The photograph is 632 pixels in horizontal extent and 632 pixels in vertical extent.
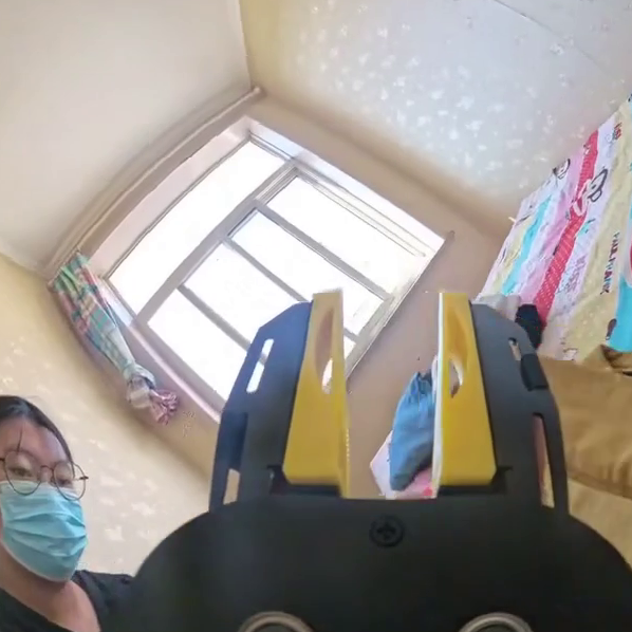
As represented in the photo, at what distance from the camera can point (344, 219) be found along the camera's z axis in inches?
91.67

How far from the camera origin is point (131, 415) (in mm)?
1705

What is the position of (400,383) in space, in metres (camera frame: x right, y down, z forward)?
(0.504, 0.417, 1.742)

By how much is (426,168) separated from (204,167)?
195.5cm

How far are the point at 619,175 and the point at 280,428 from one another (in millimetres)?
1078

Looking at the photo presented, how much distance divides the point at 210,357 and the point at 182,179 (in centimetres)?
156.8

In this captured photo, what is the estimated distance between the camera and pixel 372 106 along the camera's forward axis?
175.3cm

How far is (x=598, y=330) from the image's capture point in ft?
1.250

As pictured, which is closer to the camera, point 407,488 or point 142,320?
point 407,488

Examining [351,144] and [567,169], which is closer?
[567,169]

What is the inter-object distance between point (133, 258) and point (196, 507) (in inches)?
78.79

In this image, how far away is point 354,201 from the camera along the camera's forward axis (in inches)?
90.19

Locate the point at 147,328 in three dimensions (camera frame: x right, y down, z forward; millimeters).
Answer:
(-1289, 99, 2115)

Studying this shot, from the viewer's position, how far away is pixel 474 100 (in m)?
1.214

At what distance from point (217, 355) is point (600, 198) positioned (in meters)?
2.263

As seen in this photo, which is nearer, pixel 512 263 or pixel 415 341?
pixel 512 263

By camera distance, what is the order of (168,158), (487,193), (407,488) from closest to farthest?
(407,488) < (487,193) < (168,158)

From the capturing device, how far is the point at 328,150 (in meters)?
2.208

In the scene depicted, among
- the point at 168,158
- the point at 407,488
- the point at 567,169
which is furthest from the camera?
the point at 168,158

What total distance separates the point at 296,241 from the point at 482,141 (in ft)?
4.955

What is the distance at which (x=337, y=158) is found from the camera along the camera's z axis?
2189mm

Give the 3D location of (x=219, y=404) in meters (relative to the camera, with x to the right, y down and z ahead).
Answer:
(-0.661, 0.580, 1.926)

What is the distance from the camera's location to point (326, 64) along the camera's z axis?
5.463 feet
